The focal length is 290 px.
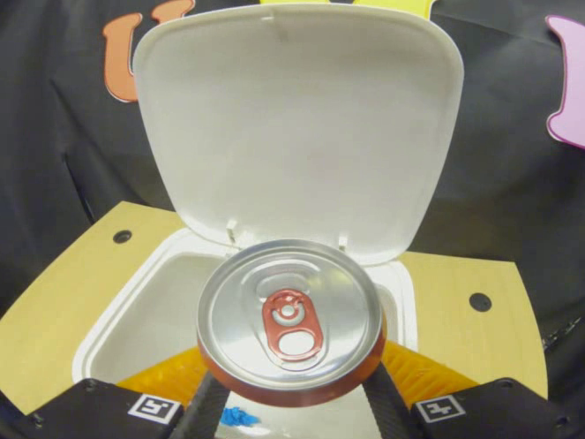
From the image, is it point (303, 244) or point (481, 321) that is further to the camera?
point (481, 321)

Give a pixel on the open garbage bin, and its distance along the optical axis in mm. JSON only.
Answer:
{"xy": [129, 329], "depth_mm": 161}

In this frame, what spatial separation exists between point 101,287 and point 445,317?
706mm

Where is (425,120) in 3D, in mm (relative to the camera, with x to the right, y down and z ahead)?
(68, -57, 125)

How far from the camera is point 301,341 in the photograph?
8.1 centimetres

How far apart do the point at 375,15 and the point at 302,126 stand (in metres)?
0.080

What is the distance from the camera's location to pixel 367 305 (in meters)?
0.087

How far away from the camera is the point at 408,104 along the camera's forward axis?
12.1 centimetres

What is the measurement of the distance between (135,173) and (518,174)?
89.6cm

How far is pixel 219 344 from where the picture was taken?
0.082 meters

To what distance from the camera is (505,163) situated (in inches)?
15.26

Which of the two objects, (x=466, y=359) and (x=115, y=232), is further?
(x=115, y=232)

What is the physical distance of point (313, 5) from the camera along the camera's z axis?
0.094 metres

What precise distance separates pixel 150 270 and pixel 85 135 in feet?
2.489

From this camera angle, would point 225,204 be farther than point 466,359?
No

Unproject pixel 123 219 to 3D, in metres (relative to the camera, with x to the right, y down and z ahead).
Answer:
(-0.473, 0.002, 0.683)

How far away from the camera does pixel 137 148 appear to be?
61.6 cm

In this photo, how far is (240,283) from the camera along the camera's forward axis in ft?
0.307

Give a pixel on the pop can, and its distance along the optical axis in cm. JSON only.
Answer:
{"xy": [291, 321], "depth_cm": 8.5}
